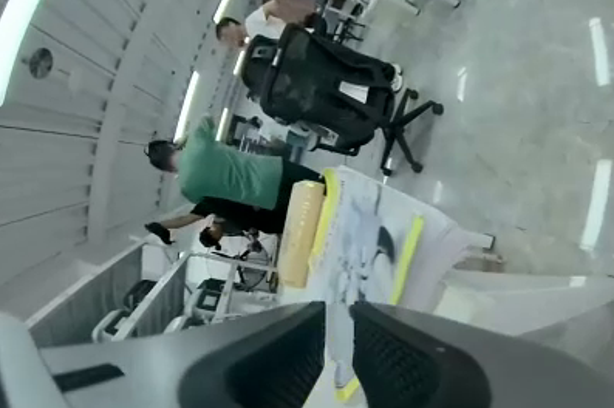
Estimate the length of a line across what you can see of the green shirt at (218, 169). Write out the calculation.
True size ≈ 69.3 cm
Opposite edges: (183, 149), (276, 202)
Size in pixels = √((276 - 183)² + (202 - 149)²) = 107 px
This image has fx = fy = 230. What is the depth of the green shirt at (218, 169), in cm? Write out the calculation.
Distance = focal length · true size / size in pixels = 230 · 69.3 / 107 = 149.0 cm
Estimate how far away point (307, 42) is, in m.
1.093
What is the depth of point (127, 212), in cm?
278.2
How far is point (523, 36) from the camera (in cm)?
82.7
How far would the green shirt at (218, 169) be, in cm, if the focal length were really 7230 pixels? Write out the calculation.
Distance = focal length · true size / size in pixels = 7230 · 69.3 / 107 = 4682.6 cm
